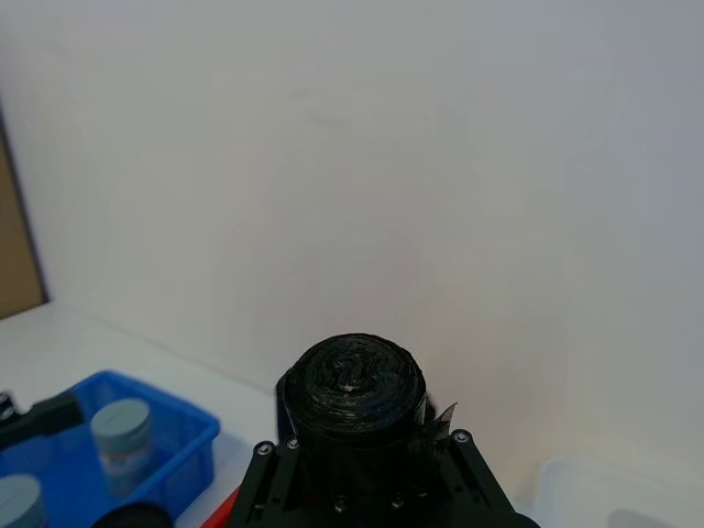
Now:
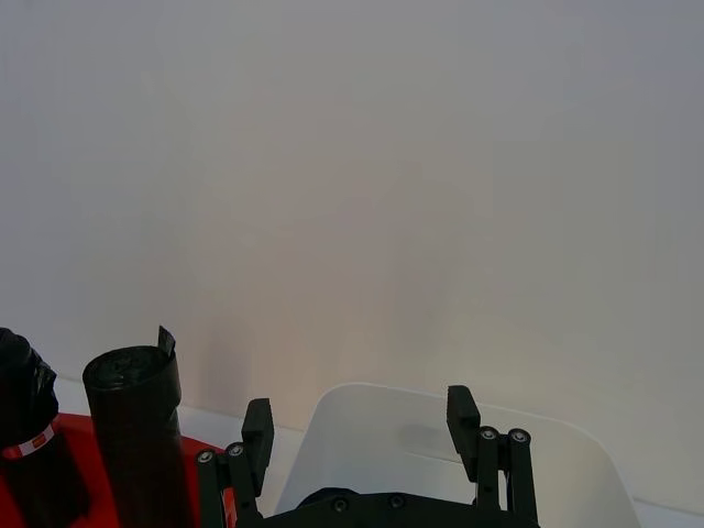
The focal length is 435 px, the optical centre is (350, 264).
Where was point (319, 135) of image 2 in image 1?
[566, 237]
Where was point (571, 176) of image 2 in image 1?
out of view
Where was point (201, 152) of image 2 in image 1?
[453, 240]
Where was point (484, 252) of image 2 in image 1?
out of view
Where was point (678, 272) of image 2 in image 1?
out of view
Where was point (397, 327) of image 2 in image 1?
[615, 411]
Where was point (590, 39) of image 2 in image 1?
out of view
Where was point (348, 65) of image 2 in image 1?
[604, 183]
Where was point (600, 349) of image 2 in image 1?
out of view
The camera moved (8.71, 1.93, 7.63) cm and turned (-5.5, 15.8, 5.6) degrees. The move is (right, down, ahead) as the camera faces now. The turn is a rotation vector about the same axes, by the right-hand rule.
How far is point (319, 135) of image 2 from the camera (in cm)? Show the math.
In image 1: (566, 237)
Lens distortion: small
Without the rotation = (566, 237) rotated by (5.5, -15.8, -5.6) degrees = (428, 185)
Disparity in x = 428 − 319 = 109 px
Pixels from centre = 428 − 350 = 78 px
Depth = (focal length × move right − pixels from centre × move ahead) / disparity = (435 × 8.71 − 78 × 7.63) / 109 = (3788.85 − 595.14) / 109 = 3193.71 / 109 = 29.3 cm
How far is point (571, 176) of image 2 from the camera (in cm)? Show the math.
In image 1: out of view, so can't triangulate
Estimated depth ≈ 26.8 cm
